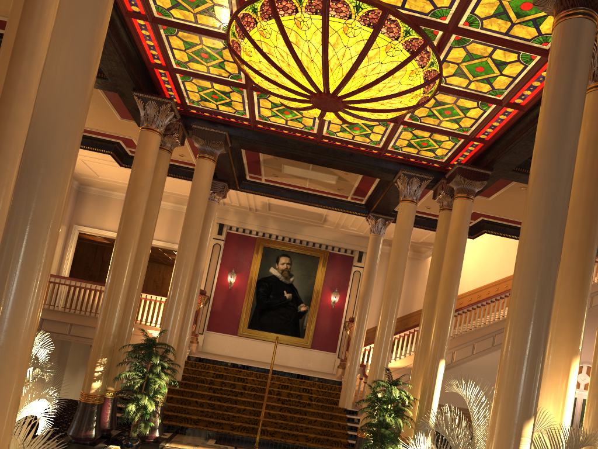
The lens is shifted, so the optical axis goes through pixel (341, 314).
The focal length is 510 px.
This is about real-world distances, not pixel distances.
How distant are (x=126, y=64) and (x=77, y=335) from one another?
7.93 meters

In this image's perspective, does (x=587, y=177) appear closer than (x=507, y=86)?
Yes

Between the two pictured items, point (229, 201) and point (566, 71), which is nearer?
point (566, 71)

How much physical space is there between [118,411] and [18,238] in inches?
318

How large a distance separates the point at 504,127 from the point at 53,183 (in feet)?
21.7

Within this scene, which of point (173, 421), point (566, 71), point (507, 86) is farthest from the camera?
point (173, 421)

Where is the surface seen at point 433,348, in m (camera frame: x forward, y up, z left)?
(8.92, -0.59, -1.67)

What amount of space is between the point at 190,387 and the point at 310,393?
9.86 feet

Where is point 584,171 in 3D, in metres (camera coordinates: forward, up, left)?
(5.14, 1.45, -2.47)

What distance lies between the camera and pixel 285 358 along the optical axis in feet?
57.1

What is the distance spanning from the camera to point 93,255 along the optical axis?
63.1 feet

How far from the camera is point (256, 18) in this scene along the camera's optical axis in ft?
20.0

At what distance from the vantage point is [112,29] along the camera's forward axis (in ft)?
22.6

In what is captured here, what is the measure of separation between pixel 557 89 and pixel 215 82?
5.73 meters

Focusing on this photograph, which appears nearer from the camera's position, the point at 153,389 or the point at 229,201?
the point at 153,389

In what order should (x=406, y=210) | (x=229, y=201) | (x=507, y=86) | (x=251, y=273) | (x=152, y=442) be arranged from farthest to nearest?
(x=251, y=273) → (x=229, y=201) → (x=406, y=210) → (x=152, y=442) → (x=507, y=86)

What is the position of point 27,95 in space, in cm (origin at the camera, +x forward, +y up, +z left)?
(456, 198, 283)

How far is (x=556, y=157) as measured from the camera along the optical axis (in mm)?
4164

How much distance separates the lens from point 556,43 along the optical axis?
14.2 feet

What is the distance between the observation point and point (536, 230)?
4142 millimetres

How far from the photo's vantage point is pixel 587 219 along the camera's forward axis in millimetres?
5062

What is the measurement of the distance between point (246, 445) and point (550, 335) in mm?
7371

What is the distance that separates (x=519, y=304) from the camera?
13.5ft
